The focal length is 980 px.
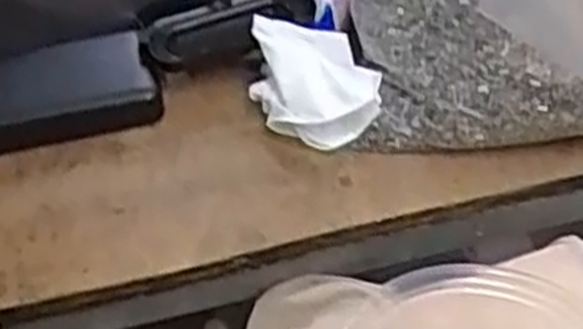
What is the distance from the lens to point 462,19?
0.575m

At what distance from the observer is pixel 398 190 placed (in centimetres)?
56.2

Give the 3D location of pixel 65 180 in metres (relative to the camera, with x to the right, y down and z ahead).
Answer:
(-0.131, 0.009, 0.588)

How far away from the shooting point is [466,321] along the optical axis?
52.1 cm

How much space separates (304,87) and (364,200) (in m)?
0.080

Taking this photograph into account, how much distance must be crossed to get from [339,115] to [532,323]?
16.3cm

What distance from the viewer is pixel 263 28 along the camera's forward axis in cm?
60.6

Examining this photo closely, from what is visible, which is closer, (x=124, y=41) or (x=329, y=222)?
(x=329, y=222)

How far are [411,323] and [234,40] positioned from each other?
21.9 cm

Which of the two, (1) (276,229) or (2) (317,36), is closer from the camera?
(1) (276,229)

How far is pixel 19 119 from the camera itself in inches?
23.81

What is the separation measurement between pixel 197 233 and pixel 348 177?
0.093 m

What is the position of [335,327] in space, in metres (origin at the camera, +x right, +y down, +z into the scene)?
(0.024, 0.087, 0.528)

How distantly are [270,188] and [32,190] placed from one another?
137mm

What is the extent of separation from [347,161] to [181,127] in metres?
0.109

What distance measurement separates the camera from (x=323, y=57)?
603 millimetres

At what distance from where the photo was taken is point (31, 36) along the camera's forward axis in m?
0.631

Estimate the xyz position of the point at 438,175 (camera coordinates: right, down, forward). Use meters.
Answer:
(0.086, 0.006, 0.570)

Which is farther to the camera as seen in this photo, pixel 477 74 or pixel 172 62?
pixel 172 62

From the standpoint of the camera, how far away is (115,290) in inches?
20.59

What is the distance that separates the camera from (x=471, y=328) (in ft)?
1.692
